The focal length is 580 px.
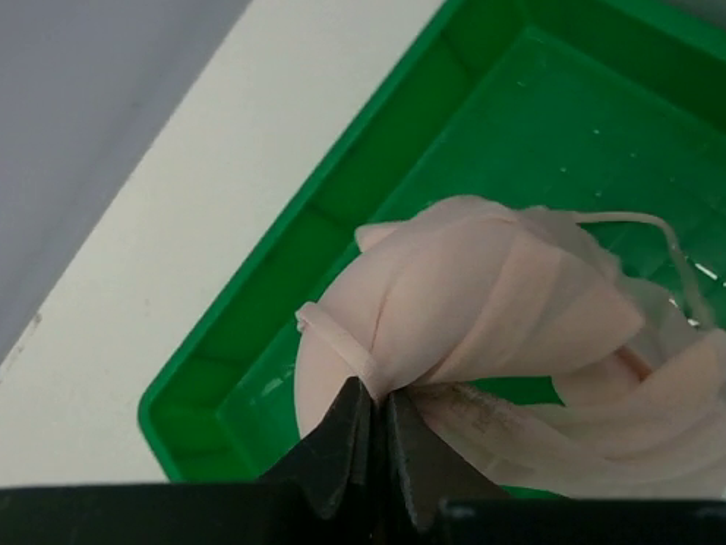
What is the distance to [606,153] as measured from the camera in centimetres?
31.5

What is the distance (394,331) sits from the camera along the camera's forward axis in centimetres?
12.9

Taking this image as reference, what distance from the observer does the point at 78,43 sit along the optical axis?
0.487 metres

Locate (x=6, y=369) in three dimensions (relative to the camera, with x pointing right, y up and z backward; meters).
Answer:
(-0.355, -0.097, -0.575)

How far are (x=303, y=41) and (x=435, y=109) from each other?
0.160 metres

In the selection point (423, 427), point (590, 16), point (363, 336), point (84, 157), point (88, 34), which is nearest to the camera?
point (423, 427)

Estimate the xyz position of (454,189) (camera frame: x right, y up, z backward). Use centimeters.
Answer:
(5.7, 5.1, -35.9)

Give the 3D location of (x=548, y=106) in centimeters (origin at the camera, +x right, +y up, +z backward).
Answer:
(10.9, 9.7, -33.9)

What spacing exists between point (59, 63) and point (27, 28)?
34 millimetres

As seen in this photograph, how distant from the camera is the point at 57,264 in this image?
581mm

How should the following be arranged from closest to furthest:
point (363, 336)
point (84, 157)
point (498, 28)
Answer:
point (363, 336), point (498, 28), point (84, 157)

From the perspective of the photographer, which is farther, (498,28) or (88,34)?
(88,34)

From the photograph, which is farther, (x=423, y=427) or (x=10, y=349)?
(x=10, y=349)

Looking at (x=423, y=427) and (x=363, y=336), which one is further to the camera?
(x=363, y=336)

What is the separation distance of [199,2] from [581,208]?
1.293ft

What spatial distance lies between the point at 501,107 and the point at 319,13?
0.616 feet

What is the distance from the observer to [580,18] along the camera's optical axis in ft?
1.012

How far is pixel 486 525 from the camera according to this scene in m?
0.032

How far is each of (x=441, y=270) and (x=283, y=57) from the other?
38.8 centimetres

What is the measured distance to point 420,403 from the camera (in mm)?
133

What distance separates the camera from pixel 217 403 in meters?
0.407

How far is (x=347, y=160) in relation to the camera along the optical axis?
13.55 inches

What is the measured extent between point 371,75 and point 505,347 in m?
0.328
